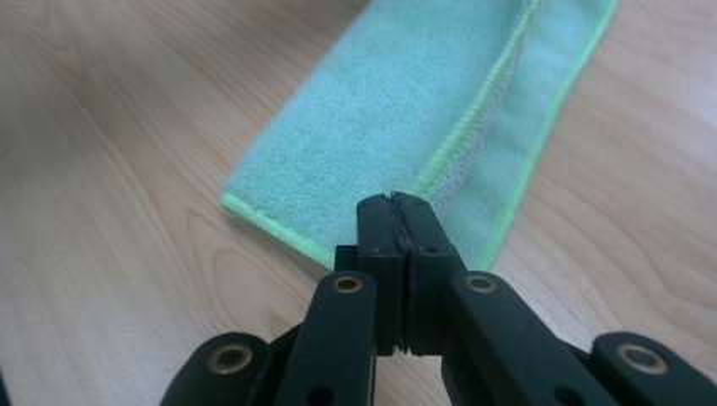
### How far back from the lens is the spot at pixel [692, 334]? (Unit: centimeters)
In this image, the depth of the spot at pixel [692, 334] is roughly 13.8 cm.

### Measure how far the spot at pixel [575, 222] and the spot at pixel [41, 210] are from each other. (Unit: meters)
From the spot at pixel [575, 222] to the spot at pixel [41, 210] it is 0.266 m.

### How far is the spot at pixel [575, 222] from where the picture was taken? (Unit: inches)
Measured from the camera, the spot at pixel [575, 222] is 6.4 in away.

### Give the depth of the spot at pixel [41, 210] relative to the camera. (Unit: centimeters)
The spot at pixel [41, 210] sits 19.3 cm from the camera.

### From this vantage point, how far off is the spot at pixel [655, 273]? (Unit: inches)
The distance from the camera to the spot at pixel [655, 273] is 5.9 in.

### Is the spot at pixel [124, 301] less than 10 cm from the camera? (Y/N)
N

